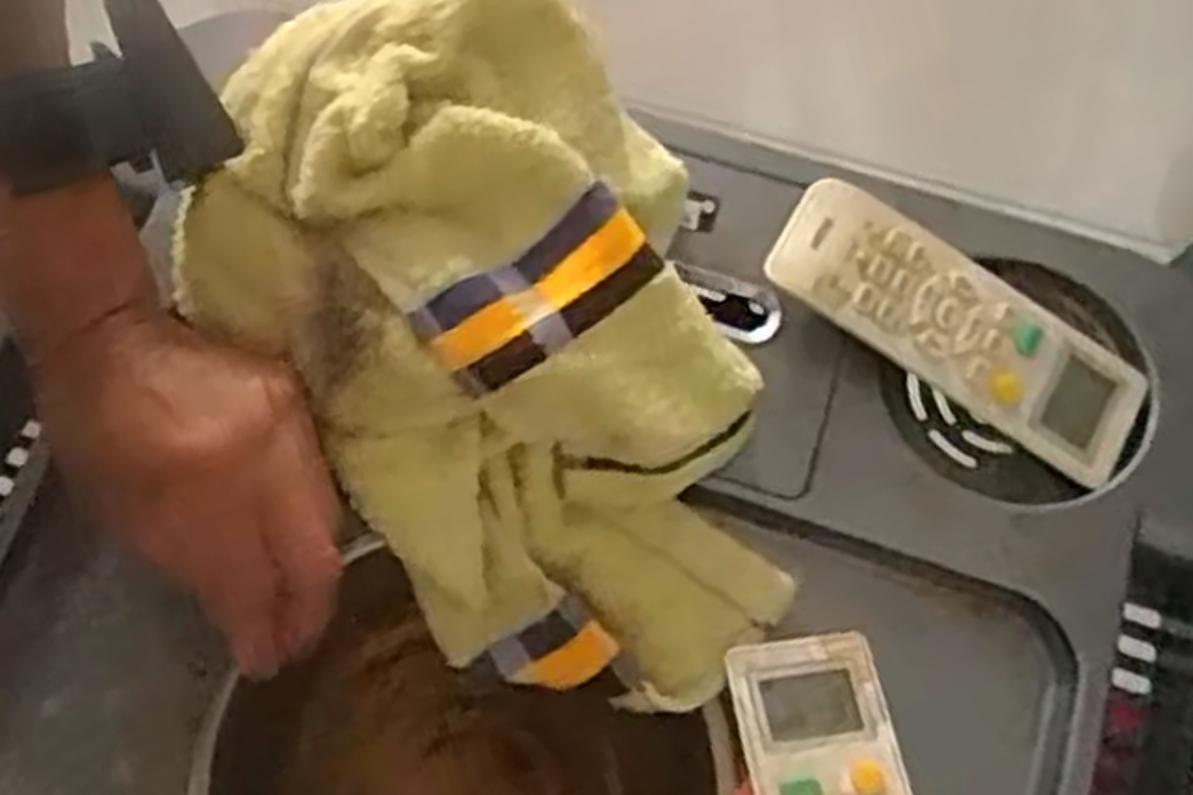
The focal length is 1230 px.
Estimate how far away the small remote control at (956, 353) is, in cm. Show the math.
Edges: (788, 217), (1126, 440)
Physical span parallel to the image plane ≈ 14.0 cm
Apparent span = √((1126 - 788)² + (440 - 217)²) = 405 px
Distance = focal length · physical span / apparent span = 1230 · 14.0 / 405 = 42.5 cm
